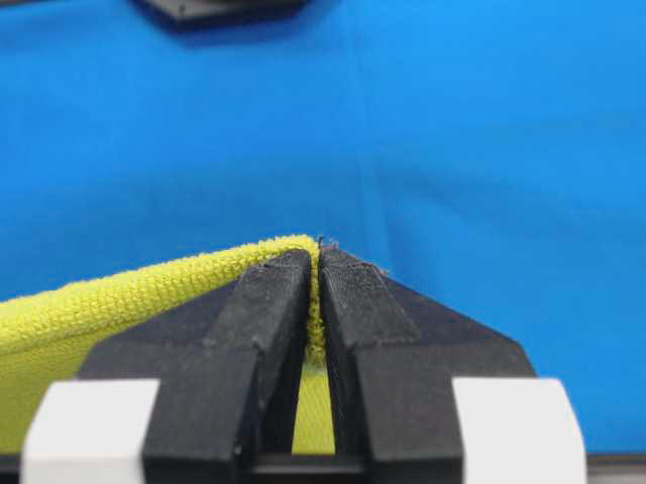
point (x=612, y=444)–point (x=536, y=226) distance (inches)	4.0
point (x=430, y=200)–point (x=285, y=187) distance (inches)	2.8
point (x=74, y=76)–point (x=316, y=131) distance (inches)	5.1
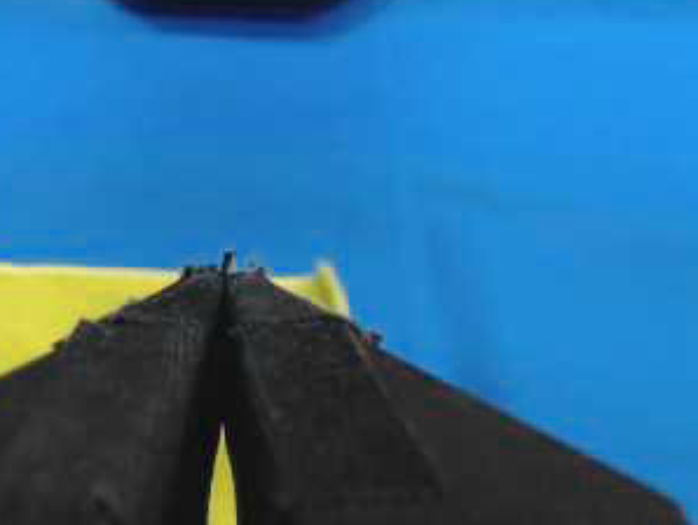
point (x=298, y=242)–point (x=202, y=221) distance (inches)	1.6
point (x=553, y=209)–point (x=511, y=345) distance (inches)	3.2
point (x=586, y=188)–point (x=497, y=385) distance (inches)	5.0
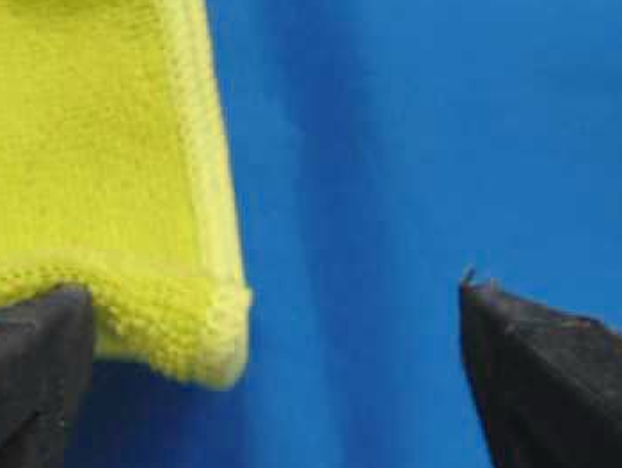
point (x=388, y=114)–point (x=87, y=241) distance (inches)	2.4
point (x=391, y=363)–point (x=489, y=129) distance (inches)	1.9
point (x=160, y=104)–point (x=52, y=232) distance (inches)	1.2
